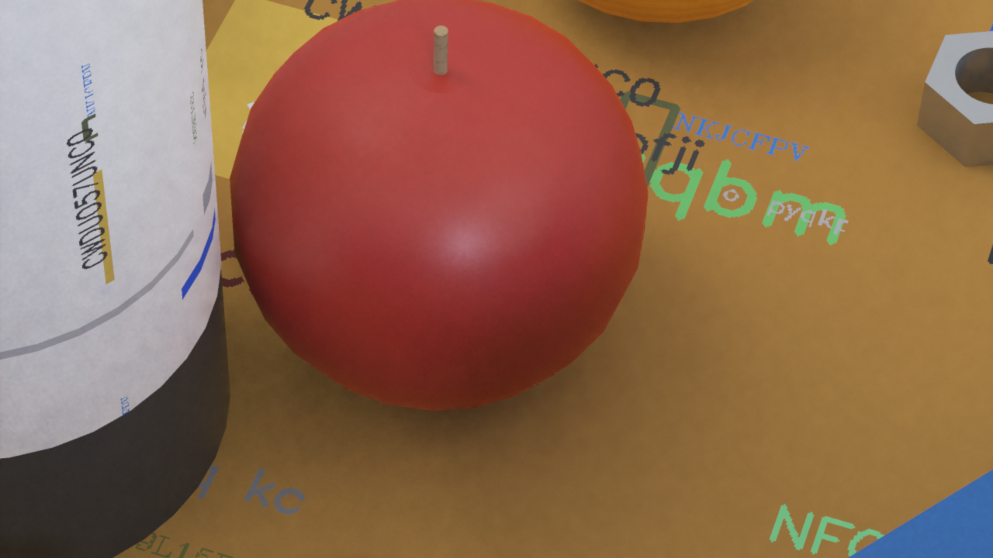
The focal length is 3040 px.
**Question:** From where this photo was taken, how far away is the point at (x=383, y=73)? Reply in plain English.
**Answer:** From the viewpoint of this photo, the point at (x=383, y=73) is 21.7 inches away.

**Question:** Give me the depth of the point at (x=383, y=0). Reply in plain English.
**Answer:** The point at (x=383, y=0) has a depth from the camera of 26.1 inches.

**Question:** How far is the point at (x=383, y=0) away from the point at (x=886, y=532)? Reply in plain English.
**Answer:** The direct distance between the point at (x=383, y=0) and the point at (x=886, y=532) works out to 6.7 inches.

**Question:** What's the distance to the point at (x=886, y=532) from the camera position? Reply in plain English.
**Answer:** From the viewpoint of this photo, the point at (x=886, y=532) is 22.7 inches away.

